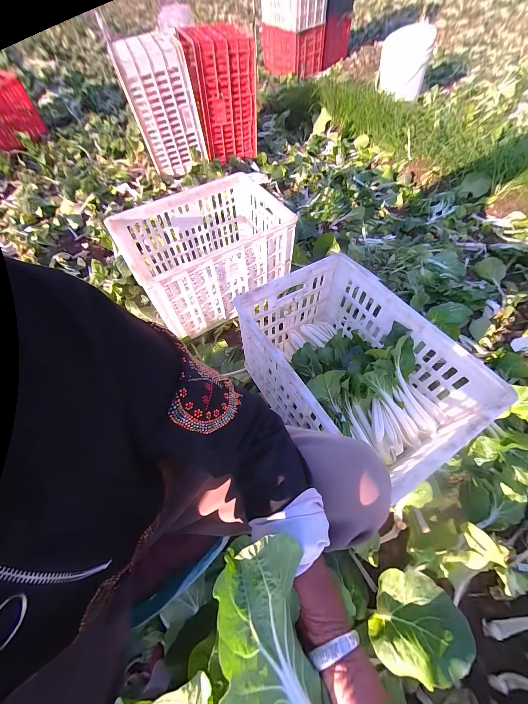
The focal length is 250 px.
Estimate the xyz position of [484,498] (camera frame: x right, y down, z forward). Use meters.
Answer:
(0.544, 0.362, 0.626)

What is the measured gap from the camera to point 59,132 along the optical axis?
64.81 inches

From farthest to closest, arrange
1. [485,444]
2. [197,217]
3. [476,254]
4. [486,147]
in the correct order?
[486,147] → [476,254] → [197,217] → [485,444]

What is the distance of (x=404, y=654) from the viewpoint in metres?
0.42

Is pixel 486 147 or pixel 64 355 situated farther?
pixel 486 147

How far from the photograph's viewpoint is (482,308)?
923 millimetres

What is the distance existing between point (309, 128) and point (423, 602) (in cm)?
231.9

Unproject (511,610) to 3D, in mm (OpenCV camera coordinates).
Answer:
(524, 548, 537)

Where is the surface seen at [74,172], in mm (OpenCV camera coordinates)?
(-1101, -1044, 1473)

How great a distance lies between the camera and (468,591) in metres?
0.57

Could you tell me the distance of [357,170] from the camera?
148.7cm

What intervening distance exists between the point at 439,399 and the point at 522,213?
48.33 inches

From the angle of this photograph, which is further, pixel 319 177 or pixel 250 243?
pixel 319 177

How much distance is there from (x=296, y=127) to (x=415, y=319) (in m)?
1.92

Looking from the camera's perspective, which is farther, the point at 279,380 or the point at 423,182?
the point at 423,182

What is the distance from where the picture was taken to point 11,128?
58.14 inches

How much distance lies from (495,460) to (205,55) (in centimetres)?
176.1

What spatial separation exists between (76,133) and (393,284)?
220.1 centimetres

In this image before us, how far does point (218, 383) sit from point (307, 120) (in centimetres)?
219.0

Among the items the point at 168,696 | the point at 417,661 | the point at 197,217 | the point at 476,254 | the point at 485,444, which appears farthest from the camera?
the point at 476,254

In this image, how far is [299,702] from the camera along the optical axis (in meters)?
0.19

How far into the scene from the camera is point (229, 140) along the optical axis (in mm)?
1416

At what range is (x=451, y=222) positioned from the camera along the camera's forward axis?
1.24 m
